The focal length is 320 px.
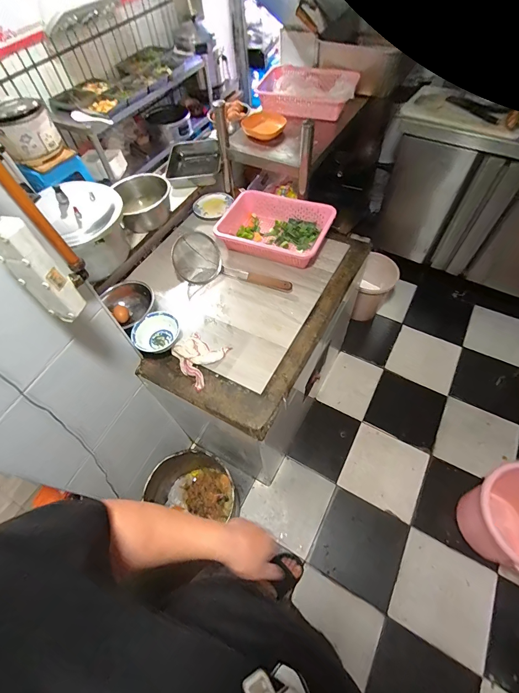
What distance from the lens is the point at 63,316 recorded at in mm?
527

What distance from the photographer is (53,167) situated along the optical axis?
6.068 ft

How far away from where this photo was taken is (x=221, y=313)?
37.84 inches

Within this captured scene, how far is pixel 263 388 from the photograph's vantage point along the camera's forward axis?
79.0 centimetres

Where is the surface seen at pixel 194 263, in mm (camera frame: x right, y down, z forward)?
(-205, -263, 1024)

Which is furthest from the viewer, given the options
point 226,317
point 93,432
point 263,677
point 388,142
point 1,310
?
point 388,142

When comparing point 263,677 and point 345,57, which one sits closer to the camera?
point 263,677

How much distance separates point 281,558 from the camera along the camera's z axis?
1153 millimetres

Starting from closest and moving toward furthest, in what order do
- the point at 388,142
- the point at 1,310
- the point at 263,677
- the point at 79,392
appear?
1. the point at 263,677
2. the point at 1,310
3. the point at 79,392
4. the point at 388,142

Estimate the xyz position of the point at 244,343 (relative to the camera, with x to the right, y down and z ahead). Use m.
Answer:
(-0.039, -0.008, 0.869)

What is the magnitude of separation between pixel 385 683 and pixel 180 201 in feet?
5.613

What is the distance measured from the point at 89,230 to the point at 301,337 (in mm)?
597

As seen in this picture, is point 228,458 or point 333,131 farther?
point 228,458

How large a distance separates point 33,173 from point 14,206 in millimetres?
1785

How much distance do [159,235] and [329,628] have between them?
4.671ft

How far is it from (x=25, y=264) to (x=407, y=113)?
1.557m

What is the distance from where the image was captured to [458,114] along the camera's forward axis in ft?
4.143

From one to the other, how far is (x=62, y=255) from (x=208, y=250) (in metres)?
0.510

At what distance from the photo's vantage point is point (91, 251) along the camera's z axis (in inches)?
32.96

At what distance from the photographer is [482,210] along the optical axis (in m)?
1.311

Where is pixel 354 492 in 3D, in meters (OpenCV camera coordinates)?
(0.361, 0.557, 1.235)

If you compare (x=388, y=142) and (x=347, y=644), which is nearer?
(x=347, y=644)

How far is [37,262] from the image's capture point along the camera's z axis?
1.472 ft
